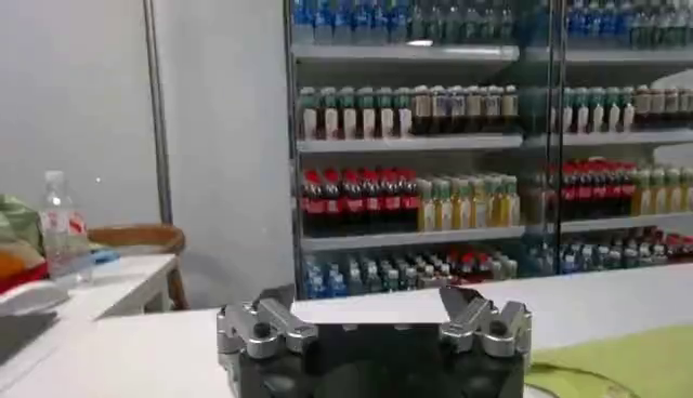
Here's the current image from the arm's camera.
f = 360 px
Does the surface at (577, 191) lie farther from the camera than the T-shirt at (617, 361)? Return a boolean.
Answer:
true
distance camera the counter at (120, 357)
Answer:
0.44 meters
Checking: how far is the surface at (43, 158) from my camera right now?
Answer:
1.69 meters
depth from camera for the surface at (18, 362)
Answer:
0.44 meters
How far apart are the T-shirt at (617, 361) and the counter at (120, 357) in real space, point to point?
Answer:
0.58 meters
Estimate the camera's range to the surface at (96, 183).
Answer:
1.73 meters
How distant is the surface at (645, 107) from the surface at (79, 174)?
Answer:
2.60 meters
From the camera, how far is the surface at (386, 153)?
Answer:
1.66 meters
